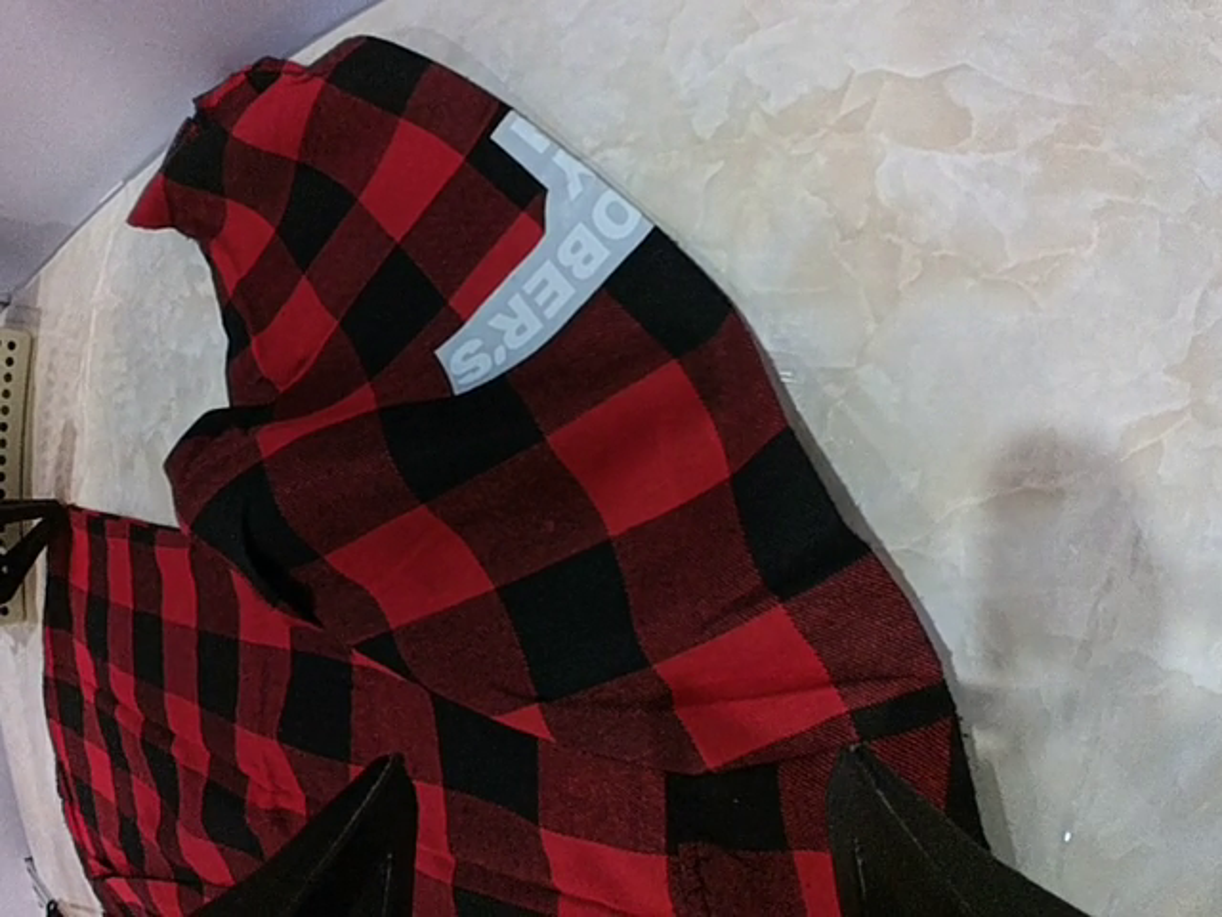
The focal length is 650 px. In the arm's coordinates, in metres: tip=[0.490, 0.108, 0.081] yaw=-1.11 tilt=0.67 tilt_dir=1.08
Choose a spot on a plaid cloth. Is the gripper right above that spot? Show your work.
Plaid cloth: pixel (573, 516)
Spot straight below the gripper: (726, 694)
Error right in the picture ~ -0.043 m
Error up in the picture ~ 0.045 m
Picture right, in the arm's axes = (cos(yaw), sin(yaw)) = (cos(-1.11), sin(-1.11)) = (0.445, -0.896)
Picture up, in the arm's axes = (-sin(yaw), cos(yaw)) = (0.896, 0.445)
Move = error right * picture right + error up * picture up = -0.043 * (0.445, -0.896) + 0.045 * (0.896, 0.445) = (0.021, 0.059) m
Goal = tip + move = (0.490, 0.108) + (0.021, 0.059) = (0.511, 0.167) m
Length of the move = sqrt(0.021**2 + 0.059**2) = 0.063 m
Lined up (within 0.02 m)? 0.063 >= 0.02, so no
